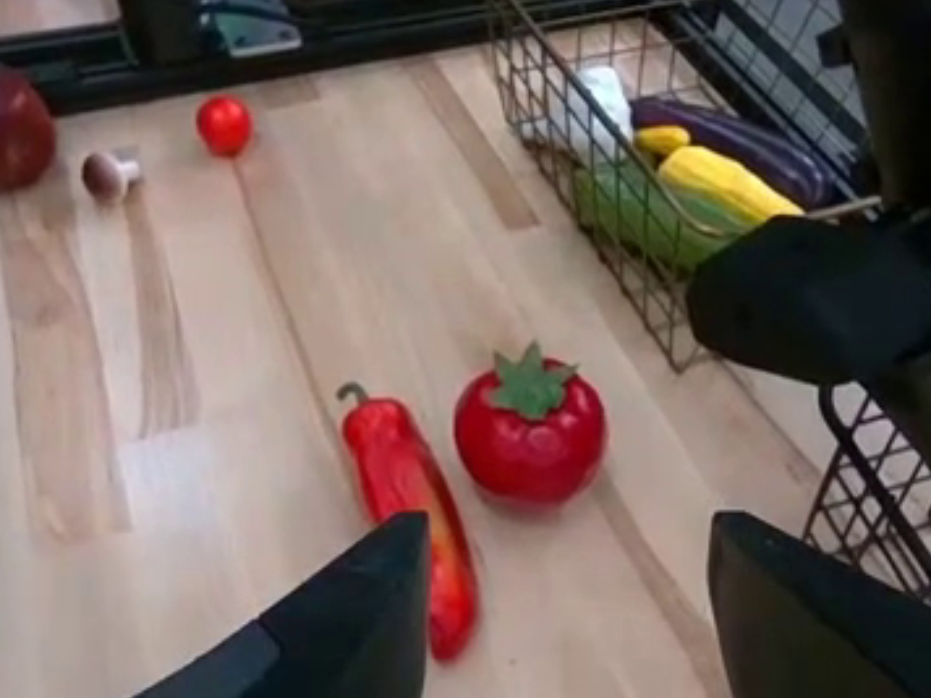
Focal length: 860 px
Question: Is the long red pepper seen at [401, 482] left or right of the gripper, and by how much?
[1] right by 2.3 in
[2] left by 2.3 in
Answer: [2] left by 2.3 in

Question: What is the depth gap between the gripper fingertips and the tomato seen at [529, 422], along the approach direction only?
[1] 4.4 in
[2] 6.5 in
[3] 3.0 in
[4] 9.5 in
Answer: [4] 9.5 in

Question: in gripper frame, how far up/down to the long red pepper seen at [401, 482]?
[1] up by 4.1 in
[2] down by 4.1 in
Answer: [2] down by 4.1 in

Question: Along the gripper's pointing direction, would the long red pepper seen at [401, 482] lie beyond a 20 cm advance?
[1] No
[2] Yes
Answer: [2] Yes

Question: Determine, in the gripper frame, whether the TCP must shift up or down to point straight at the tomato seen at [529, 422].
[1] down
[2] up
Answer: [1] down

